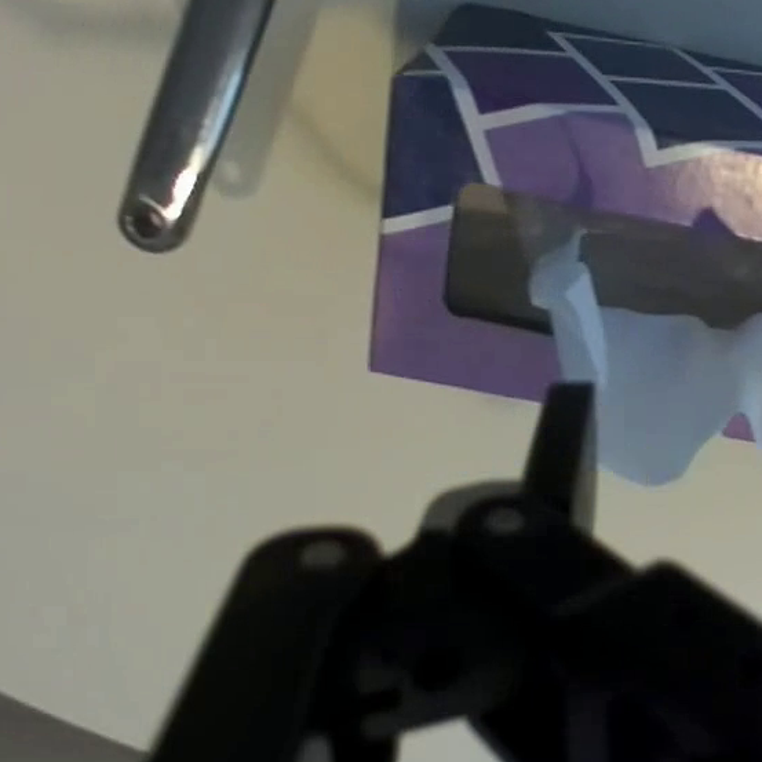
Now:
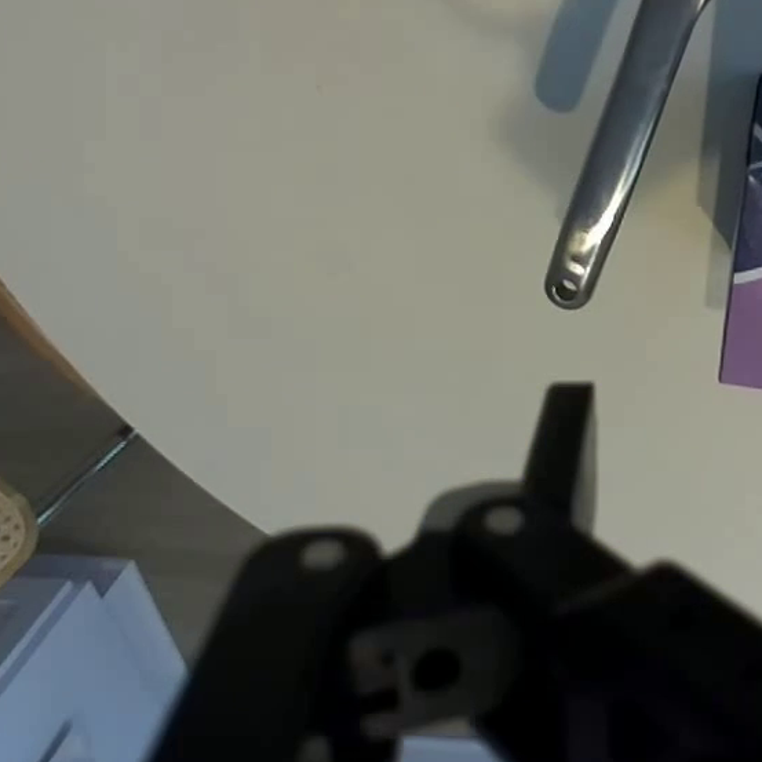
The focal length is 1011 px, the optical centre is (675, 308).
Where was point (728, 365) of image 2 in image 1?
[378, 349]
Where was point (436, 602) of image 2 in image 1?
on the gripper
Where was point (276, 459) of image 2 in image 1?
out of view
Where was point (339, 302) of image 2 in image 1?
out of view
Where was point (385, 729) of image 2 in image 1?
on the gripper
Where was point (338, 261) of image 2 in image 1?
out of view
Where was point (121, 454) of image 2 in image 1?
out of view
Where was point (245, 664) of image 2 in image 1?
on the gripper
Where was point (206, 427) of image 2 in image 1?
out of view
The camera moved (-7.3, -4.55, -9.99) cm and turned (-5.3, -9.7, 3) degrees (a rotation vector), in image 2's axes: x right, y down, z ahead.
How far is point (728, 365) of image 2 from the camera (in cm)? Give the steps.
Same point in image 1: (378, 349)
Lens distortion: small
Without the rotation = (378, 349) rotated by (5.3, 9.7, -3) degrees = (557, 266)
Parallax in x = 557 - 728 = -171 px
Pixels from centre = 557 - 675 = -118 px
Depth = (focal length * move right - pixels from centre * move ahead) / parallax = (1011 * (-7.3) - (-118) * (-9.99)) / (-171) = (-7380.3 - 1178.82) / (-171) = -8559.12 / (-171) = 50.1 cm
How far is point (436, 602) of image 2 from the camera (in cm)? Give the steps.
Same point in image 1: it moves with the camera, so can't triangulate
Estimated depth ≈ 11.1 cm
